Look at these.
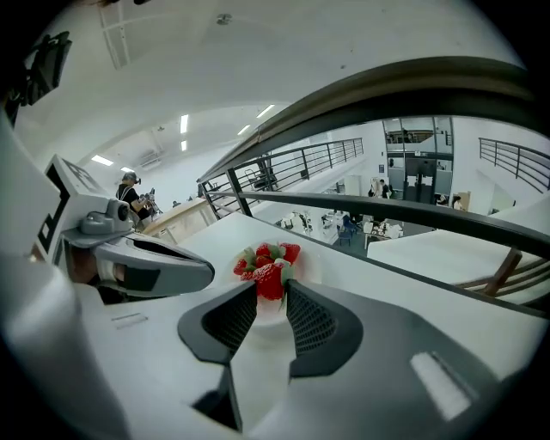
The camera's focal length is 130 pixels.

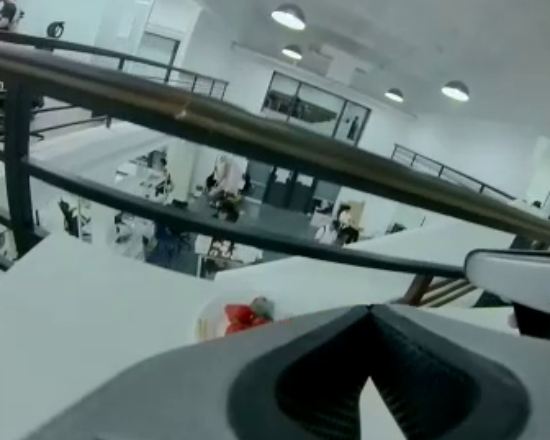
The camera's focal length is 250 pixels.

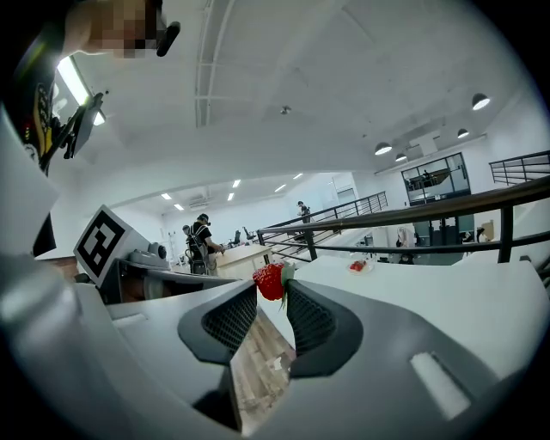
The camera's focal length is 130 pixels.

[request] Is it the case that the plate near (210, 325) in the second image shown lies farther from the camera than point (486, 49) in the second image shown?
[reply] no
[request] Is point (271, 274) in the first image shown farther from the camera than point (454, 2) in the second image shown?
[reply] no
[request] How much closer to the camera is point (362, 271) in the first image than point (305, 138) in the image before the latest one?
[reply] 10.9 in
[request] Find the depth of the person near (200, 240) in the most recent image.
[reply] ~74.7 in
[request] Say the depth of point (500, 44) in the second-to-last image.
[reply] ~89.7 in
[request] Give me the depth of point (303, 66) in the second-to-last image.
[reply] ~245.0 in
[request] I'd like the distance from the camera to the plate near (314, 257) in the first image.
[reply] ~7.0 in
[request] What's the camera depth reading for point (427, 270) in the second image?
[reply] ~22.4 in
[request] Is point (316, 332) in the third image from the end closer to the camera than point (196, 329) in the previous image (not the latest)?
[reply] yes
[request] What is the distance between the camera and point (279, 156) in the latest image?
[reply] ~118.3 in
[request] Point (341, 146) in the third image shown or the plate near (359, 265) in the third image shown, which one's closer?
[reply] the plate near (359, 265) in the third image shown
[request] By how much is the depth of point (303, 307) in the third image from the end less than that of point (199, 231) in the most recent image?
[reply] 75.1 in
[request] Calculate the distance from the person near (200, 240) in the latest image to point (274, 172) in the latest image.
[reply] ~84.2 in
